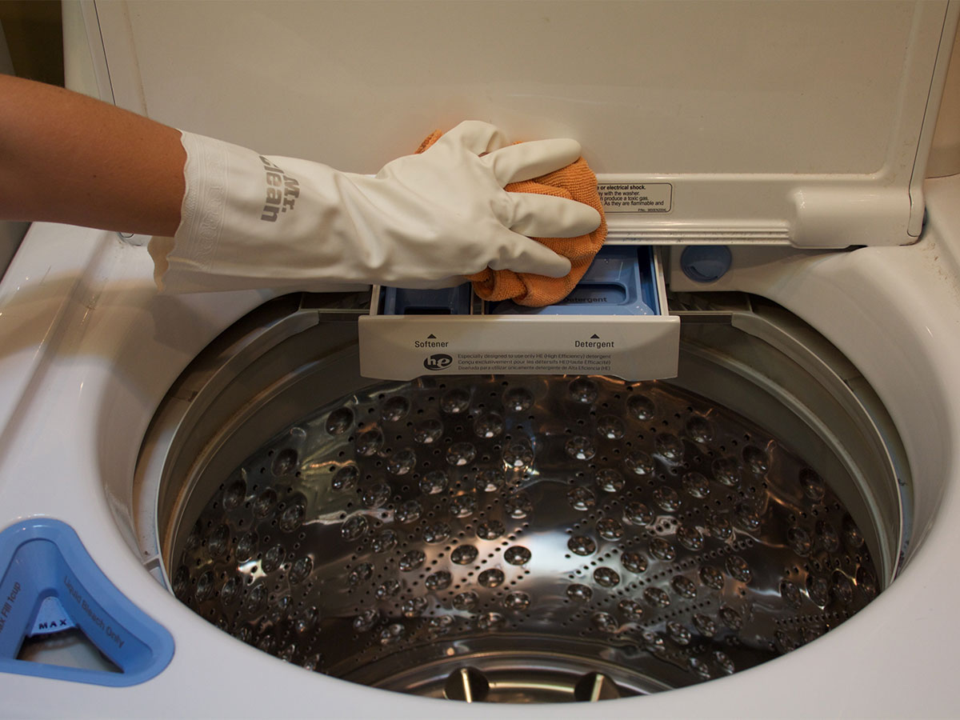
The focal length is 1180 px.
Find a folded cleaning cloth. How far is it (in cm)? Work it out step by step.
Location: (562, 246)
Endpoints: (520, 303), (580, 158)
Size in the image = sqrt((580 - 520)^2 + (303 - 158)^2) = 157 px
Real size: about 10.3 cm
Distance = focal length * real size / size in the image = 1180 * 10.3 / 157 = 77.4 cm
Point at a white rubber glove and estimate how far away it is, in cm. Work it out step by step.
Location: (369, 217)
Endpoints: (150, 244), (587, 206)
Size in the image = sqrt((587 - 150)^2 + (244 - 206)^2) = 439 px
Real size: about 26.2 cm
Distance = focal length * real size / size in the image = 1180 * 26.2 / 439 = 70.4 cm
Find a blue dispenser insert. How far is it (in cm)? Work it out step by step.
Location: (590, 294)
Endpoints: (380, 308), (654, 282)
Size in the image = sqrt((654 - 380)^2 + (308 - 282)^2) = 275 px
Real size: about 18.9 cm
Distance = focal length * real size / size in the image = 1180 * 18.9 / 275 = 81.1 cm
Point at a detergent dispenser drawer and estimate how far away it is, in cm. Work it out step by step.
Location: (529, 335)
Endpoints: (362, 341), (676, 318)
Size in the image = sqrt((676 - 362)^2 + (341 - 318)^2) = 315 px
Real size: about 21.0 cm
Distance = focal length * real size / size in the image = 1180 * 21.0 / 315 = 78.7 cm
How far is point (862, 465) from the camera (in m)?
0.813
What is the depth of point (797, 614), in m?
0.853
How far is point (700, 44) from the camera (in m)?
0.723
